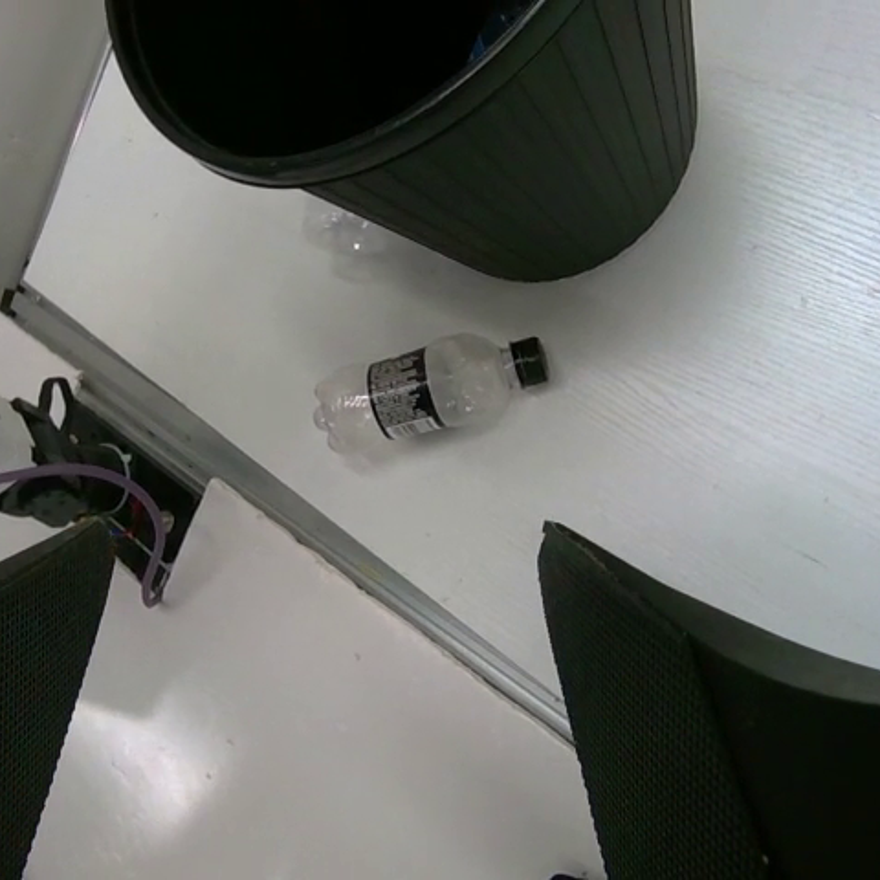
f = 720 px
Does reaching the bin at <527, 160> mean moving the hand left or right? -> right
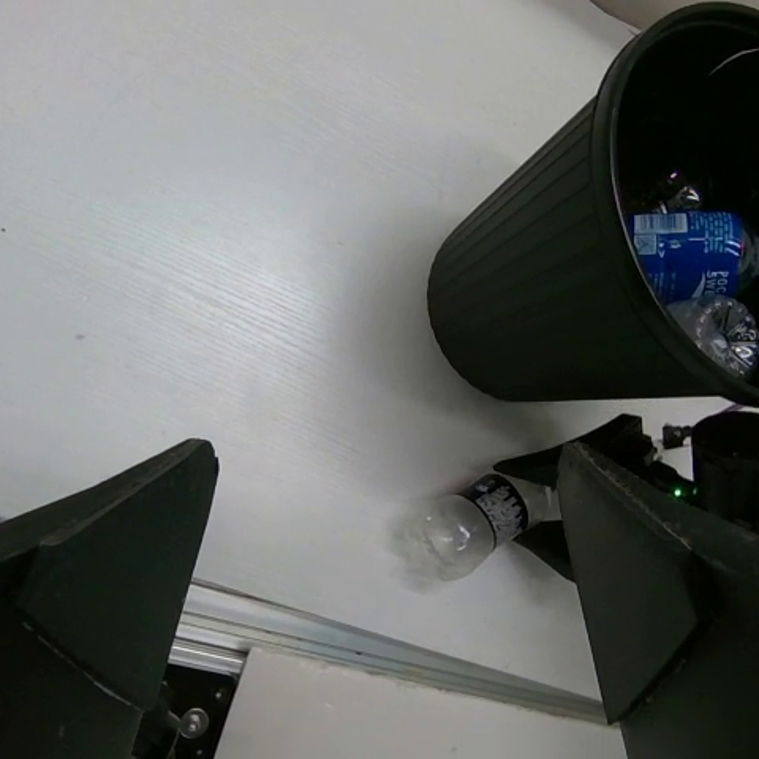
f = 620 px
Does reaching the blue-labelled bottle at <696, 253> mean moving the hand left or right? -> right
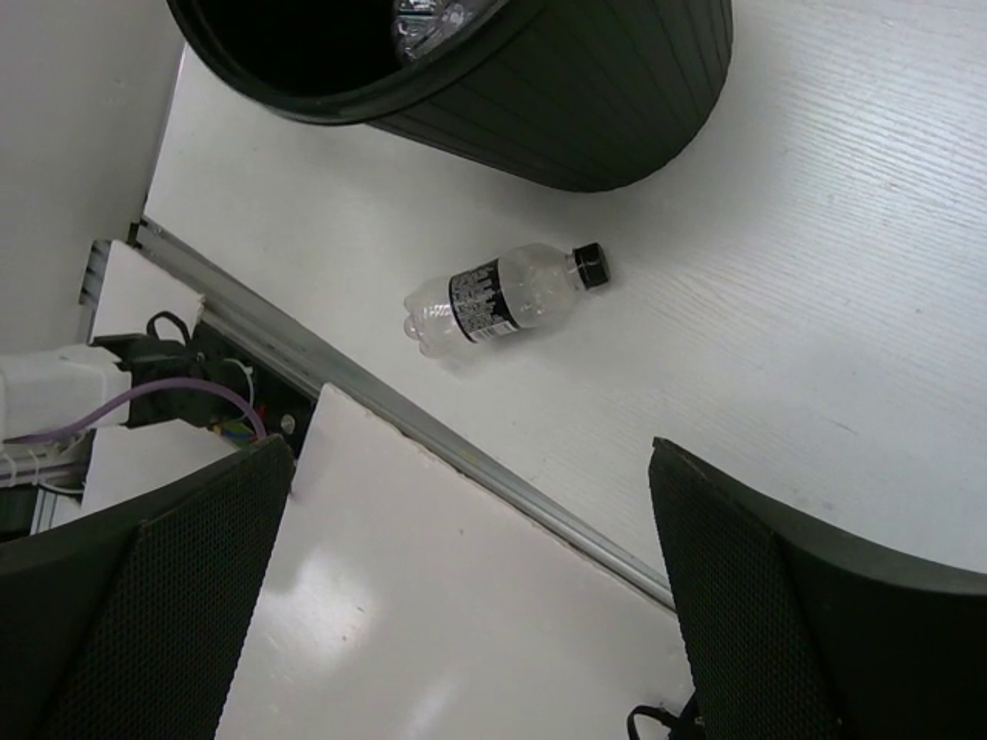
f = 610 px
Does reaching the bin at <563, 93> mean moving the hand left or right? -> right
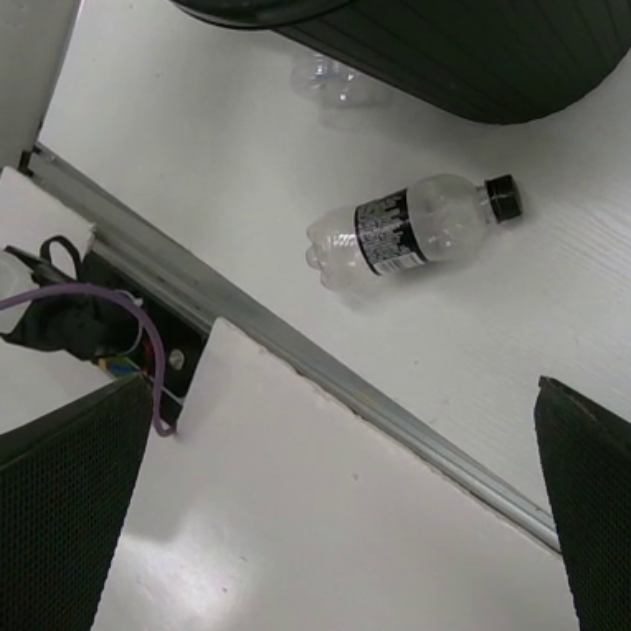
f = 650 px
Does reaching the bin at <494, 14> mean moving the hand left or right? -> right
